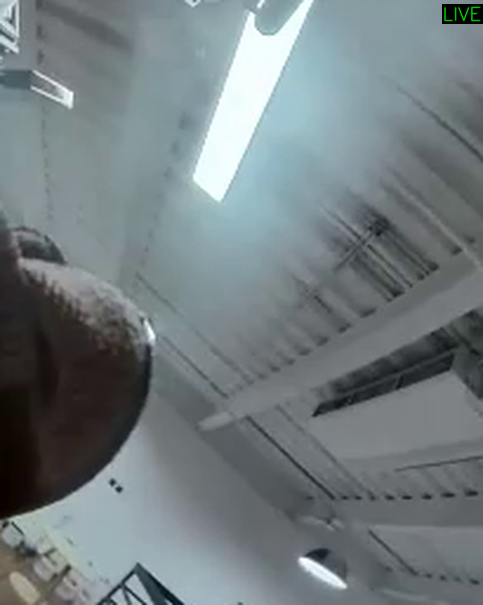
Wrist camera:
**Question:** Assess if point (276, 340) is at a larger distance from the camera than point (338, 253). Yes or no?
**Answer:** yes

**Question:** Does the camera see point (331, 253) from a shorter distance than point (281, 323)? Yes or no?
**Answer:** yes

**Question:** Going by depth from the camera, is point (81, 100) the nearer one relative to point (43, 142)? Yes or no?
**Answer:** yes

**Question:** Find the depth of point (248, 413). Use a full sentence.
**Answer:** Point (248, 413) sits 3.59m from the camera.

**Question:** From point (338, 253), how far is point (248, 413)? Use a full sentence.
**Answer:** The vector from point (338, 253) to point (248, 413) has a length of 2.04m.

